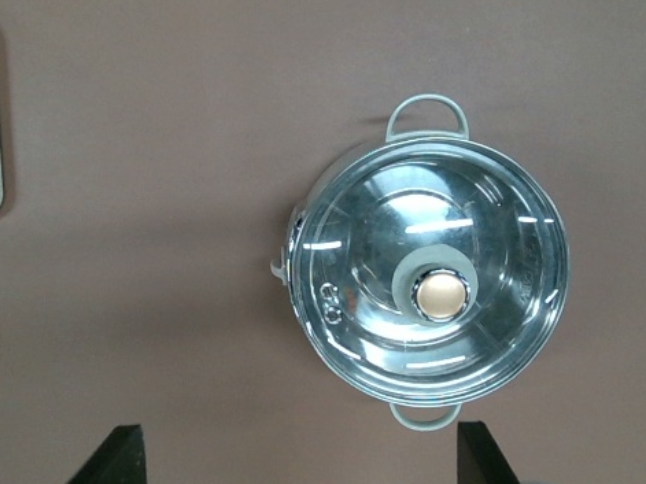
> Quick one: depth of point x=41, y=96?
Somewhere near 57.4 cm.
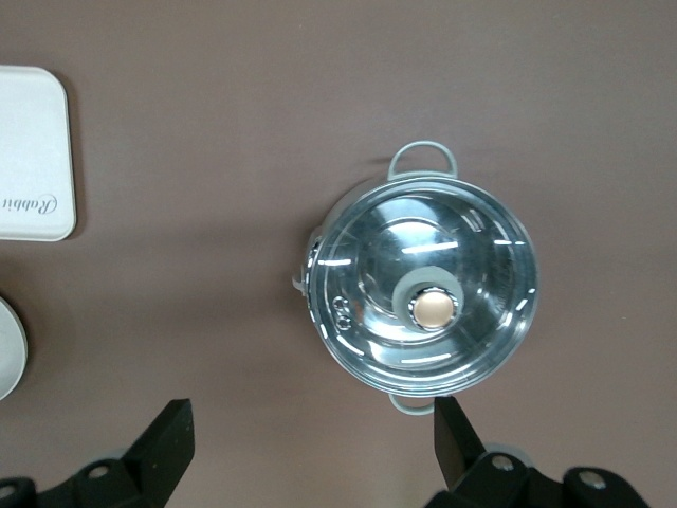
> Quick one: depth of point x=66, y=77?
Somewhere near 52.1 cm.
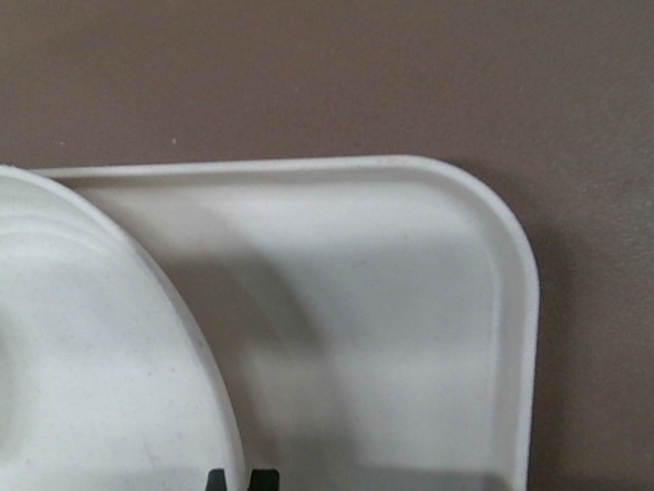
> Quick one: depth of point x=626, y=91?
Somewhere near 14.5 cm.
